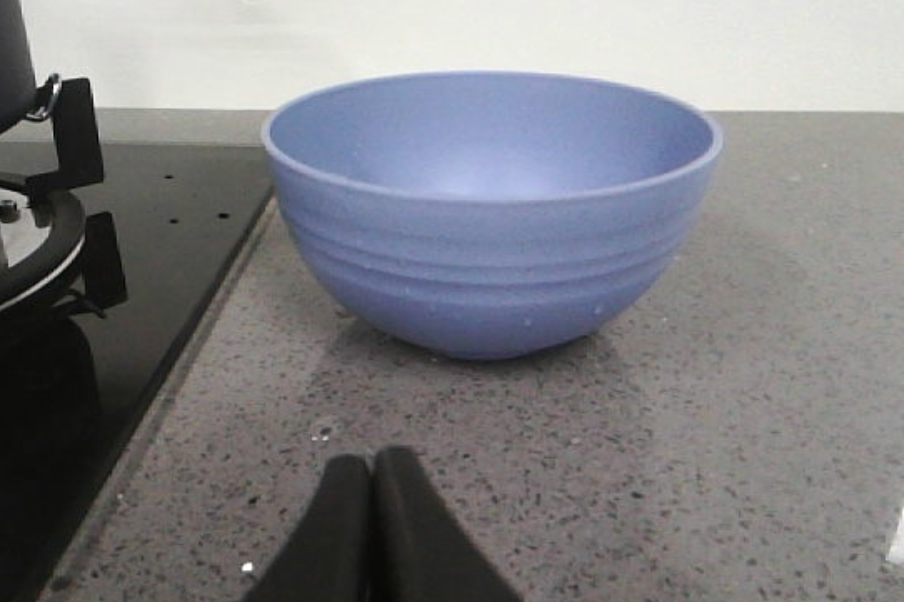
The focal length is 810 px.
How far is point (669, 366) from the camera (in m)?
0.274
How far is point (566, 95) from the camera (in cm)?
33.0
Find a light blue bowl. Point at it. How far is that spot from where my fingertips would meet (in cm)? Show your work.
Where the fingertips would meet: at (381, 511), depth ≈ 11.7 cm
Light blue bowl: at (487, 215), depth ≈ 21.2 cm
Forward = object depth − fingertip depth = 21.2 − 11.7 = 9.5 cm
Right of the fingertips ≈ 2.8 cm
Down from the fingertips ≈ -5.1 cm
Total distance = √(forward² + right² + down²) = √(9.5² + 2.8² + (-5.1)²) = 11.1 cm
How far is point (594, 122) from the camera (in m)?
0.325
